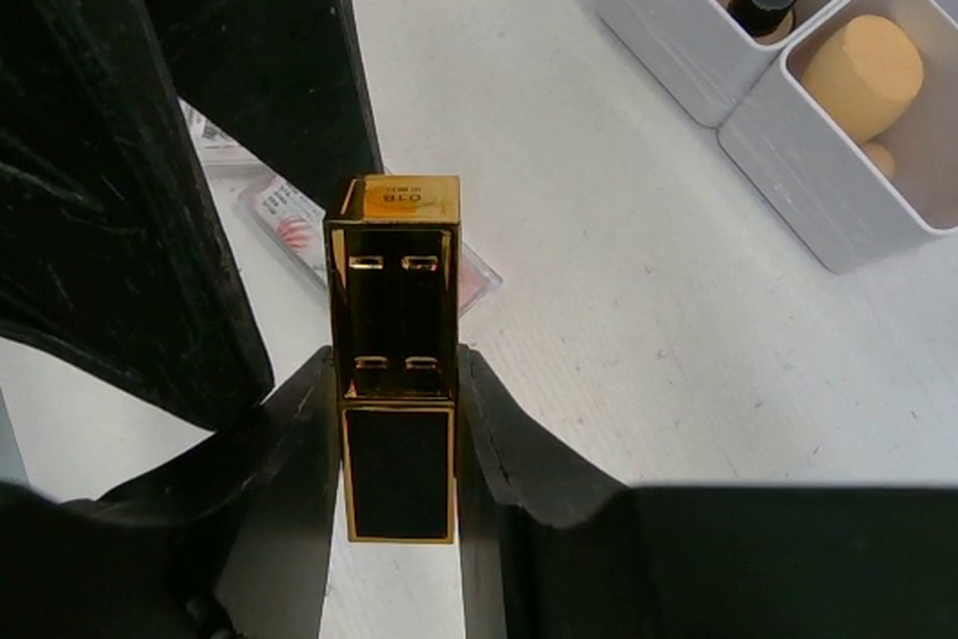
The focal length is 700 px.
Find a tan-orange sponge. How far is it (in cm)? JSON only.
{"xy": [863, 63], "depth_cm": 26.3}
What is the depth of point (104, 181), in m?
0.084
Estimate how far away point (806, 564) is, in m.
0.032
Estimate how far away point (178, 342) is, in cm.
9.6
